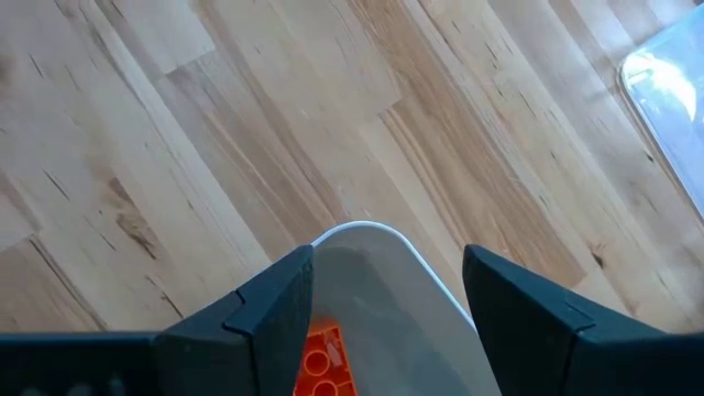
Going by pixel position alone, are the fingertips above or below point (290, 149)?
Below.
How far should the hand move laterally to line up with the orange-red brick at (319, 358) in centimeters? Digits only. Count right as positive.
-3.2
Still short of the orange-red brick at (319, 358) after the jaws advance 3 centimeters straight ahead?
Yes.
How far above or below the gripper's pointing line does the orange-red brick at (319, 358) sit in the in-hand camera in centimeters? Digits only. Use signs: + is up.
-9.3
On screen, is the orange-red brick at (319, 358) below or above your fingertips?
Below.
